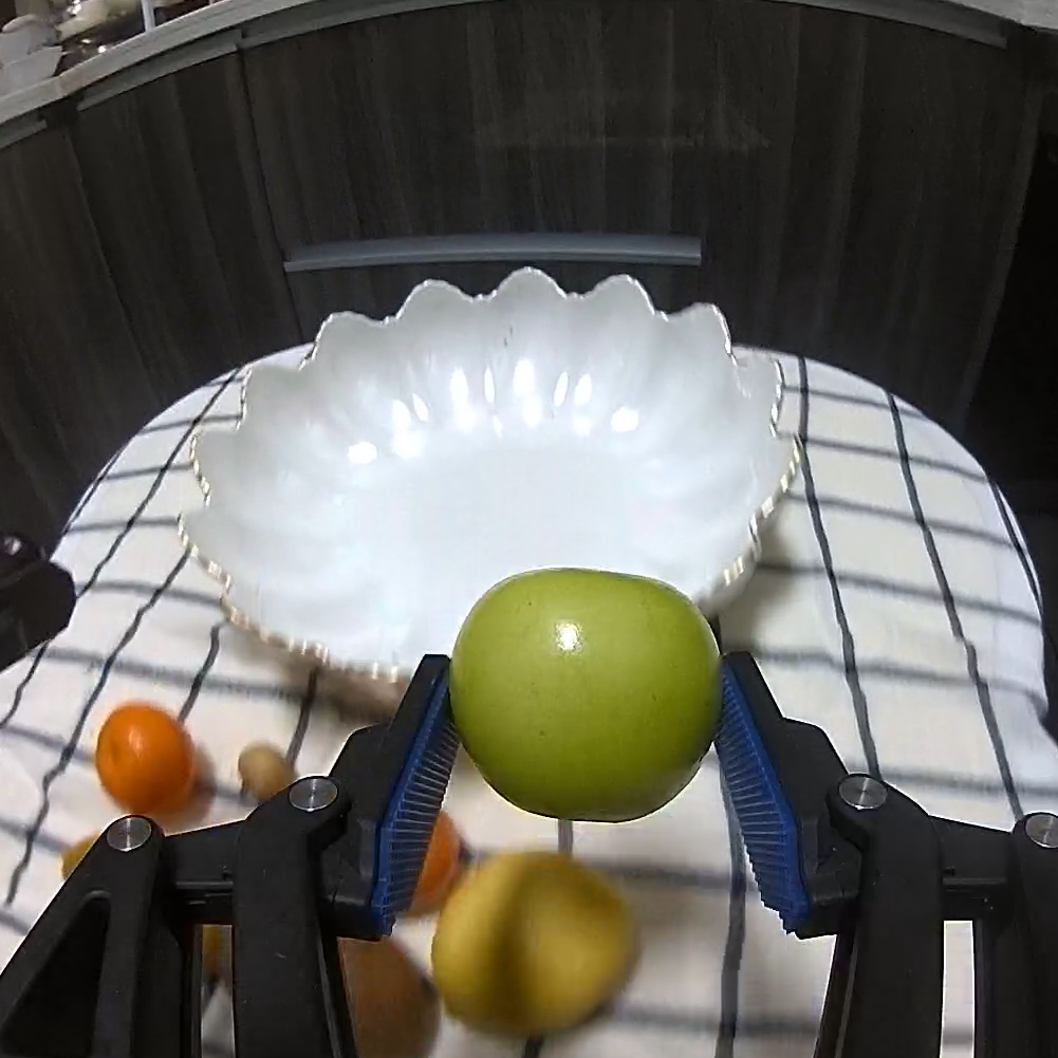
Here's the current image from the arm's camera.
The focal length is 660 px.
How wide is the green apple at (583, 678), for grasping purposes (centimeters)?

4.5 centimeters

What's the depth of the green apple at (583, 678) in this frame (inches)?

3.8 inches

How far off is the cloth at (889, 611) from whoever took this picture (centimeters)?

27.7 centimeters

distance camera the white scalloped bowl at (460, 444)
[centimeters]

37.7 centimeters

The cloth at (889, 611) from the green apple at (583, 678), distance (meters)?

0.232 meters

